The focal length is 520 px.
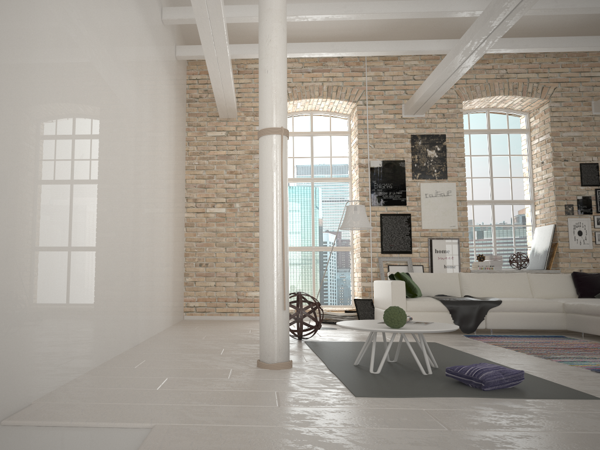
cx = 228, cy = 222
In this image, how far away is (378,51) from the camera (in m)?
7.86

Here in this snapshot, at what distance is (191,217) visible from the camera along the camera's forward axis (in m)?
9.04

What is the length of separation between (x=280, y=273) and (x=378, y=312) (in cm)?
377

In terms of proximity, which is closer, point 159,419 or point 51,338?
point 159,419

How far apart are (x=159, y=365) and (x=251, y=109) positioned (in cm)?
598

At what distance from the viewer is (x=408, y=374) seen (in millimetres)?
3787

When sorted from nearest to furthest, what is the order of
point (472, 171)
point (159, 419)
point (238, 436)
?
point (238, 436)
point (159, 419)
point (472, 171)

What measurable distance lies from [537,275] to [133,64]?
6.15 m

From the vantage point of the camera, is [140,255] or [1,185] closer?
[1,185]

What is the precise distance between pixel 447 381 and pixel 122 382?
7.16 feet

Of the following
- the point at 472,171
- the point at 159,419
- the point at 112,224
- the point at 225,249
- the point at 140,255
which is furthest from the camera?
the point at 472,171

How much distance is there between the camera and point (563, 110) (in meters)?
8.84

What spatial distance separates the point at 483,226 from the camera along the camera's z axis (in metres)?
9.40

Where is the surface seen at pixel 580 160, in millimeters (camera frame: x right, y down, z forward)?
(5908, -1029, 8743)

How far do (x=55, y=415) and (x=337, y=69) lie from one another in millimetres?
7958

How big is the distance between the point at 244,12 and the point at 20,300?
529cm

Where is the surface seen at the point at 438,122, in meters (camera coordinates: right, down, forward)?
(3.61, -1.72, 8.95)

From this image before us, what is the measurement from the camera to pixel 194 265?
894 centimetres

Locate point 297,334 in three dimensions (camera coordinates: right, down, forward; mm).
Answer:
(807, 1303, 6080)

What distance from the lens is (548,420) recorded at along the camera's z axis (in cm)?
260

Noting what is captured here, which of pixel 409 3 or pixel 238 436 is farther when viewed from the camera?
pixel 409 3

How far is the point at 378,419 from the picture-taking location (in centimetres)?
260

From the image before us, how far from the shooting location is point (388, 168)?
890 cm
